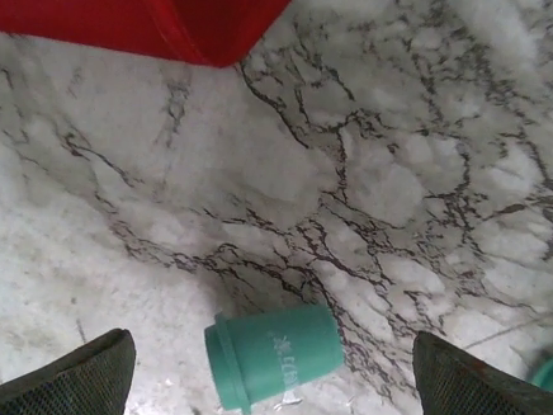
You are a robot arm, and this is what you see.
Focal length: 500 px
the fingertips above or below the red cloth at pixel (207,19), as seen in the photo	below
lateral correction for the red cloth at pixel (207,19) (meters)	left by 0.017
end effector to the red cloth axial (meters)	0.092
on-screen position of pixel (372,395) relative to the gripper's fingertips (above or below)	below
